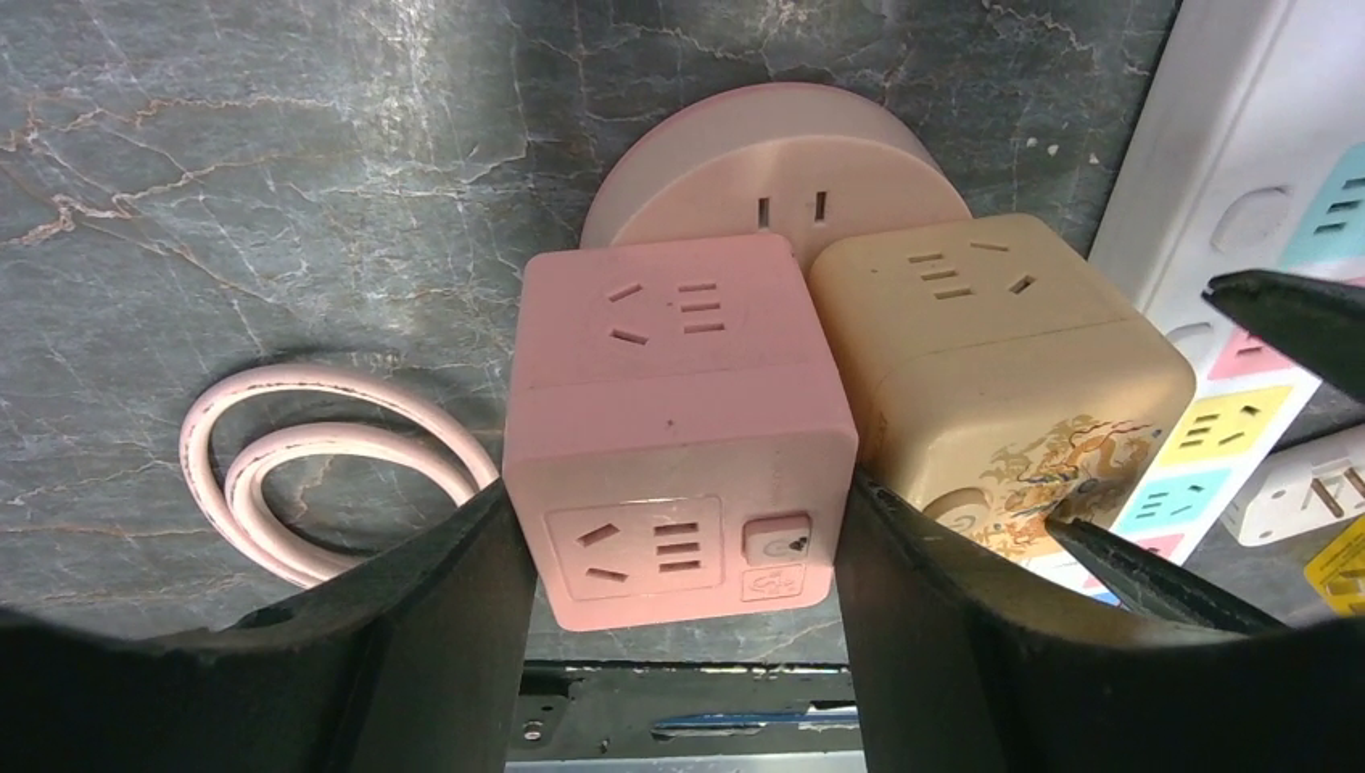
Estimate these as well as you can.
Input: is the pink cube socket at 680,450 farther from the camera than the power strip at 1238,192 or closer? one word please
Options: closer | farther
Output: closer
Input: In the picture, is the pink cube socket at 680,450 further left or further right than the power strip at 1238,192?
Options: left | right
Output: left
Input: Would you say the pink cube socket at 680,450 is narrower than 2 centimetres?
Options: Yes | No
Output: No
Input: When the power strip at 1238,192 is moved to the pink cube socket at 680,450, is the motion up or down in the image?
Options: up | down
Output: down
